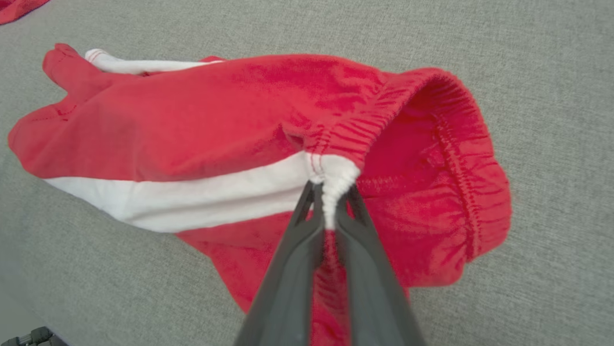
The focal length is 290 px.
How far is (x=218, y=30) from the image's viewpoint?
238 millimetres

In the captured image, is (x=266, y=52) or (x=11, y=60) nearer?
(x=266, y=52)

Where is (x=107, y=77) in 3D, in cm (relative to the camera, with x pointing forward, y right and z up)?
(18.5, -12.9, 6.2)

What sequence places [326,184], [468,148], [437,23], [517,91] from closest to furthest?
[326,184], [468,148], [517,91], [437,23]

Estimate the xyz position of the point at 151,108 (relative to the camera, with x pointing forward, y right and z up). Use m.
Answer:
(0.153, -0.083, 0.034)

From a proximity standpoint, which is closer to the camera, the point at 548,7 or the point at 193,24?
the point at 548,7

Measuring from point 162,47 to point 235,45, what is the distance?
7.2 centimetres

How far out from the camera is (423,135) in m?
0.119

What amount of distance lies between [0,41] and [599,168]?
0.589m

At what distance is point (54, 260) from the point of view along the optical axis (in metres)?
0.217

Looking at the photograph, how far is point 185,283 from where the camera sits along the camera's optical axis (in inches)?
7.09

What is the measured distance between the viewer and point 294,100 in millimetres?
130

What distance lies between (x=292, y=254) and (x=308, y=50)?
0.176 meters

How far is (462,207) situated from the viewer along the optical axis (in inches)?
4.44

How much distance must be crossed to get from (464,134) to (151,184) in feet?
0.497

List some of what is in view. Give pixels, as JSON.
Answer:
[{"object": "white band", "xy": [333, 181]}]

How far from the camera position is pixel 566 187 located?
142 millimetres

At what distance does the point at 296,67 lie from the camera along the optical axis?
0.134 m
